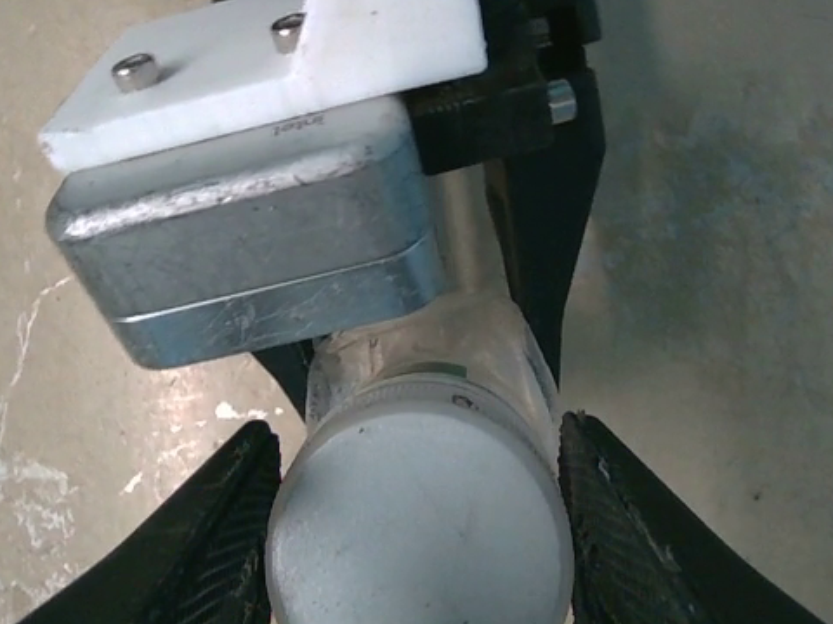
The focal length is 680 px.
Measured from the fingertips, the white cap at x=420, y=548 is 1.4 cm away.
